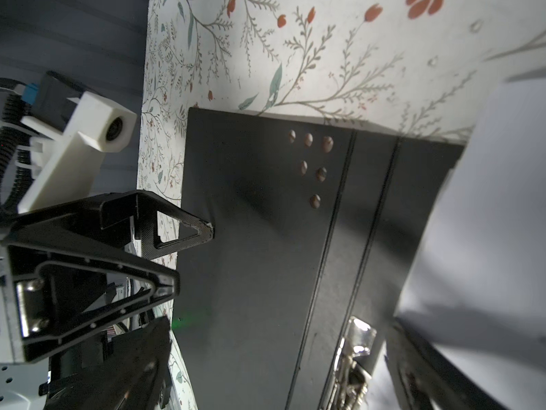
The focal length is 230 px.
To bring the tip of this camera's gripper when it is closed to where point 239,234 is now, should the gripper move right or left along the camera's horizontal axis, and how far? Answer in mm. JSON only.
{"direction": "left", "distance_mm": 30}

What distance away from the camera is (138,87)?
50.4cm

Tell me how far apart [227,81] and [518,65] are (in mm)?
193

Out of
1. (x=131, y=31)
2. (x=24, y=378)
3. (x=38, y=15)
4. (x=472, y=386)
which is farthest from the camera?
(x=131, y=31)

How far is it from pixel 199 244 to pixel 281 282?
133mm

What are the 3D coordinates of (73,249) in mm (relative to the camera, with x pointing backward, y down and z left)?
(-120, 21, 101)

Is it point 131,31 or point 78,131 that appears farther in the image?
point 131,31

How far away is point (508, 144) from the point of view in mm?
71

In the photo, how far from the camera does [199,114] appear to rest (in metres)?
0.247

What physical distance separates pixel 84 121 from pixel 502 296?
0.735ft

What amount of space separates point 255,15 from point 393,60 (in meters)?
0.124

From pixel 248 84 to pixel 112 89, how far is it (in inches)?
17.83

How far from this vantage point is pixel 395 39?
0.097 meters

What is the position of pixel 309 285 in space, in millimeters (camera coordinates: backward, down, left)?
(-135, 44, -21)

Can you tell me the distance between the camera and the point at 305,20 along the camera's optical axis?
135 mm

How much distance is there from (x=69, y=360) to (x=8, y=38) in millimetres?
487

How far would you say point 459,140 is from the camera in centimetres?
8.1

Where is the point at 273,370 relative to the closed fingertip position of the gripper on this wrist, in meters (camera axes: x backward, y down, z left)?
(-0.068, 0.059, 0.001)

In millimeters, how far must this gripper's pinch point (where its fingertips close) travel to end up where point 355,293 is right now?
43

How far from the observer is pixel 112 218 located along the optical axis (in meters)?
0.193

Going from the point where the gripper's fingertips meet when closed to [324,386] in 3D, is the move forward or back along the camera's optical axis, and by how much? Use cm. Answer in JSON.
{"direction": "forward", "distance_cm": 3.3}

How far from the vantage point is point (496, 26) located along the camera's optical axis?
72 mm

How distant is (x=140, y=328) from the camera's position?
1.456ft

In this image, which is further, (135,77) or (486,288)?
(135,77)

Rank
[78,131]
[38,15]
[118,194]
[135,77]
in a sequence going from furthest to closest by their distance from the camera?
1. [135,77]
2. [38,15]
3. [118,194]
4. [78,131]

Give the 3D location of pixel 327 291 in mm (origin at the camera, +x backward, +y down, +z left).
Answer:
(-124, 43, -29)
